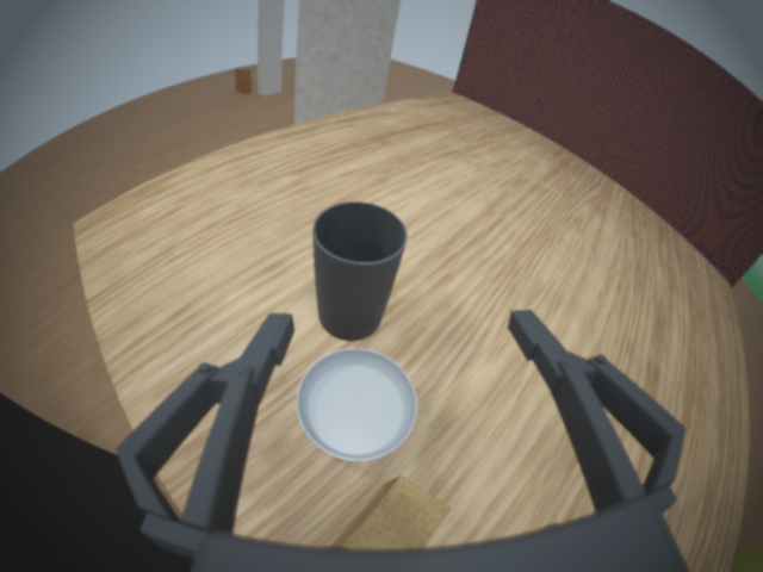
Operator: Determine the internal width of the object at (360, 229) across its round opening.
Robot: About 6 cm.
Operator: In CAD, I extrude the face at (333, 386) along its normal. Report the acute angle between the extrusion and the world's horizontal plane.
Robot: About 90°.
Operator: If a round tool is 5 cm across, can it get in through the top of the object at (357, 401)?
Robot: Yes.
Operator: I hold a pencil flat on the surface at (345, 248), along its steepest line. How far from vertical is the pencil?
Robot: About 2°.
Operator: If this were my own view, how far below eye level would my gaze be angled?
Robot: About 50°.
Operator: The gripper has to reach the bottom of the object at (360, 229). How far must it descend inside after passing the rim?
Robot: About 10 cm.
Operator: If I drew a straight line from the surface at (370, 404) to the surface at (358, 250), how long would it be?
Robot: About 12 cm.
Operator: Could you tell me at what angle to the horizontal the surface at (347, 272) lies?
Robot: About 89°.
